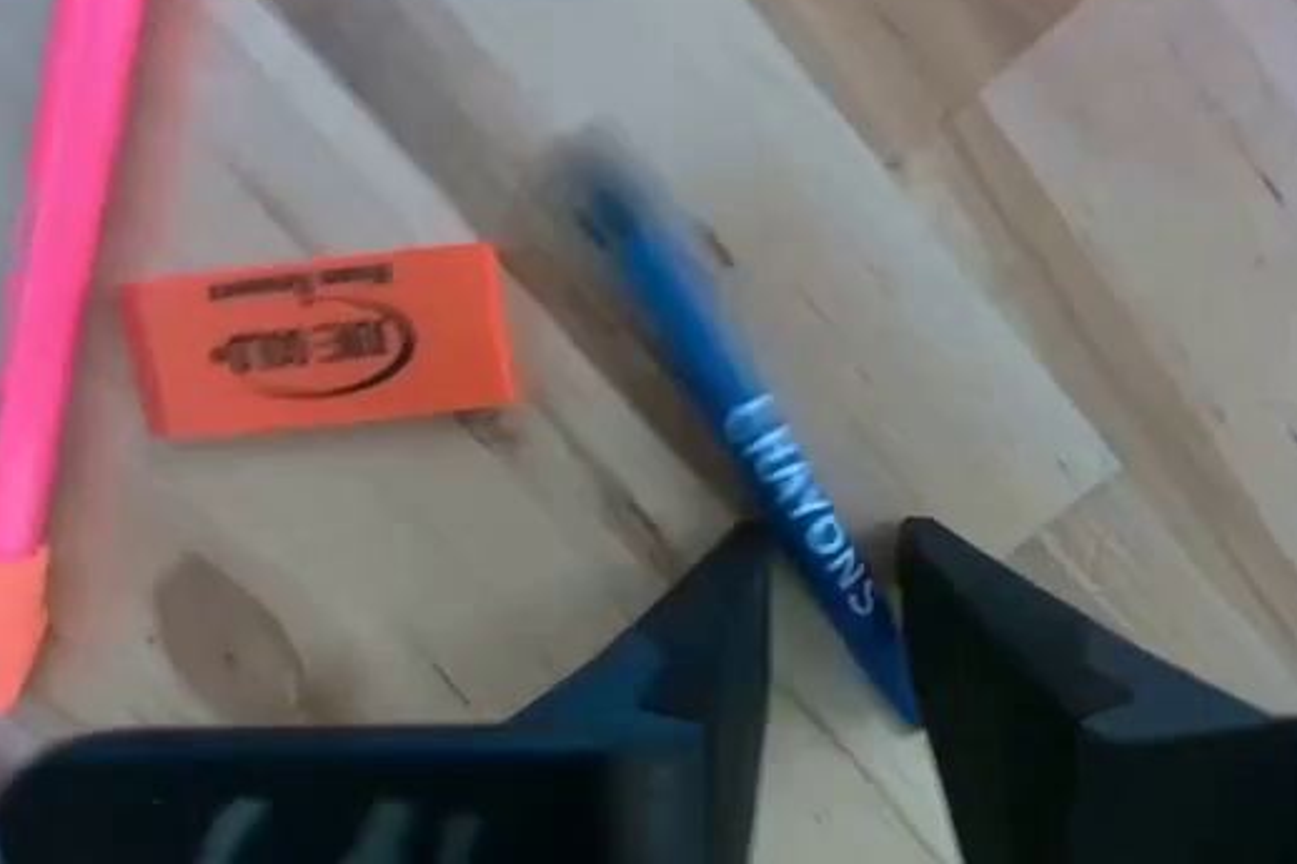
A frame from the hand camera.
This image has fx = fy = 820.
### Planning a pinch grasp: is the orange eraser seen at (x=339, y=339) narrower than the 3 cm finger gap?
Yep.

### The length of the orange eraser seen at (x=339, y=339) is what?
4.2 cm end to end.

